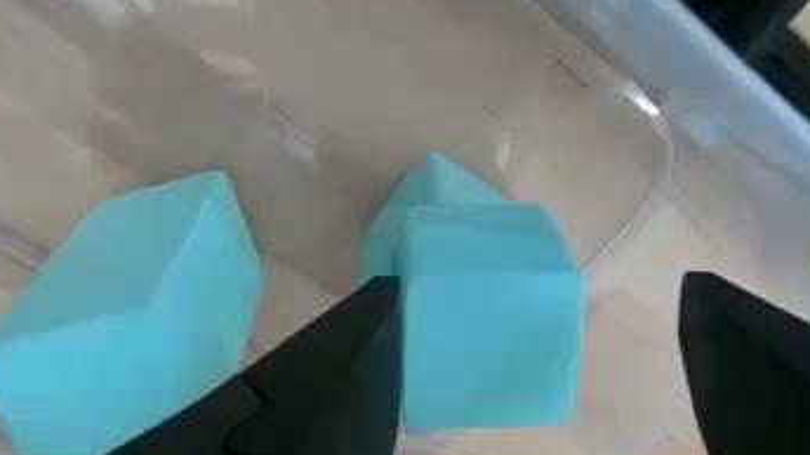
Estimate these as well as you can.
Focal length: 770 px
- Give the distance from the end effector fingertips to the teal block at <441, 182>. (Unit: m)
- Approx. 0.068 m.
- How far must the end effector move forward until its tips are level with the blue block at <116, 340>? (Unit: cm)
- Approx. 0.6 cm.
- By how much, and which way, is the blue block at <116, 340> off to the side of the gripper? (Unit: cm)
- 6.7 cm left.
